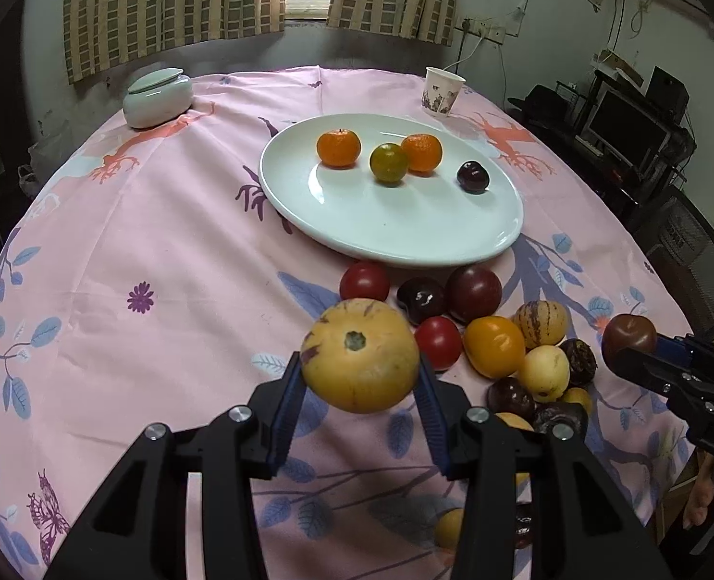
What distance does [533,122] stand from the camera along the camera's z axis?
3.203ft

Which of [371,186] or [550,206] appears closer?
[371,186]

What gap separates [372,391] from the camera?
0.098 metres

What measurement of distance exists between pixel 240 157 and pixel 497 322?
0.303 meters

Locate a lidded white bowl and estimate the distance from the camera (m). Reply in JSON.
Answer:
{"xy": [157, 98], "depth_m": 0.323}

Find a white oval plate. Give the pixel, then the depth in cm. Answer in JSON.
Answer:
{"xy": [406, 238], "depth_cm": 23.5}

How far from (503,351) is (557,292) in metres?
0.124

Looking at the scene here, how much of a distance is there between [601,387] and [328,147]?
0.332 m

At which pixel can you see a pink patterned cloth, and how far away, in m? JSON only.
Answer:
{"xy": [142, 247], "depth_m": 0.202}

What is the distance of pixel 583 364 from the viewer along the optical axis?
0.161 meters

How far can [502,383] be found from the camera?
0.503ft

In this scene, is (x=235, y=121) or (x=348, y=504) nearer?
(x=348, y=504)

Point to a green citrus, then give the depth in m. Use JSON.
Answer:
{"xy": [389, 163], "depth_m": 0.255}

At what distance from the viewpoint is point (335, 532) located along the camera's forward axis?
4.37 inches

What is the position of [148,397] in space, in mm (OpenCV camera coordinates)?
(-125, 66, 137)

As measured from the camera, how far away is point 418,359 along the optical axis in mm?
111

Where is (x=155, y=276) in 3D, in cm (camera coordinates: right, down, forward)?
(-15.4, -0.9, 18.9)

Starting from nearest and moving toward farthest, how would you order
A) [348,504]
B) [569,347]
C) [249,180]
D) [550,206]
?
[348,504]
[569,347]
[249,180]
[550,206]

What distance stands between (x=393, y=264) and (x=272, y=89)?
0.482m

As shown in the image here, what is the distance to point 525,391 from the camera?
14.7 cm

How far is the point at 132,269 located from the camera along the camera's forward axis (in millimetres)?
189

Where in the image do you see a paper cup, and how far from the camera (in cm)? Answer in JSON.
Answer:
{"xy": [442, 91], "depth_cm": 40.2}

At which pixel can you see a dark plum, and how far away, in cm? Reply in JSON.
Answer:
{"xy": [472, 176], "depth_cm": 27.7}
